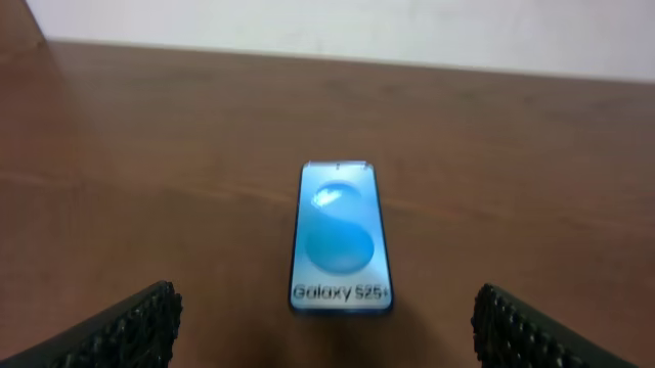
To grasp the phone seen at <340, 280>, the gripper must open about 7.2 centimeters.
